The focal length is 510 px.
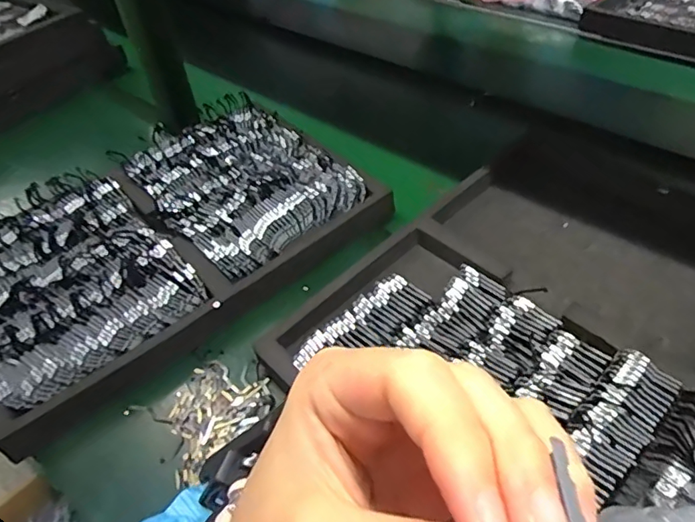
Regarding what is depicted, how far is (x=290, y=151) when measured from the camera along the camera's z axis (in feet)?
2.086

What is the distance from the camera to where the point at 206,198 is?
23.15 inches

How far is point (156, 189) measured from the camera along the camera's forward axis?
1.981ft

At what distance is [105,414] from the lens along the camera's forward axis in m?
0.467

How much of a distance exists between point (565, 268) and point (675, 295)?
0.098 metres

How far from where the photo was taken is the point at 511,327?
0.424 metres

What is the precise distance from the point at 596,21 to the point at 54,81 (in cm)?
94.5

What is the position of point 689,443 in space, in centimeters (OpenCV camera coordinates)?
(23.4, 12.5, 33.7)

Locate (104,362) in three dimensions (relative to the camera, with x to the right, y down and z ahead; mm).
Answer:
(-217, 91, 463)

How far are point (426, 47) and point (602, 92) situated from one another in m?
0.481

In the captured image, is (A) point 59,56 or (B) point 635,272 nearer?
(B) point 635,272

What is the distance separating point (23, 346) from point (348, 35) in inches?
46.43

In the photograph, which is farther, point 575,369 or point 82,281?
point 82,281

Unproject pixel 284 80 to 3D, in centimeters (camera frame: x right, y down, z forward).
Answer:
(-13.6, -39.4, 111.2)

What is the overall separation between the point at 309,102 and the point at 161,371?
791 mm

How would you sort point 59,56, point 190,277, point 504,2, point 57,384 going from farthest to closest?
point 504,2
point 59,56
point 190,277
point 57,384

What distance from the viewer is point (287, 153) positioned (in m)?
0.633

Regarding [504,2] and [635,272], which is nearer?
[635,272]

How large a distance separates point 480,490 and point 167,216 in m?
0.537

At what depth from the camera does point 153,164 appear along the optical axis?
0.639 m

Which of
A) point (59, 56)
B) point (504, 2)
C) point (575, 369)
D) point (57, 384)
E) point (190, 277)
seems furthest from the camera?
point (504, 2)

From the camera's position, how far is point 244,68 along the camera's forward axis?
1.101 metres

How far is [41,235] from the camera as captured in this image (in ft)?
1.874
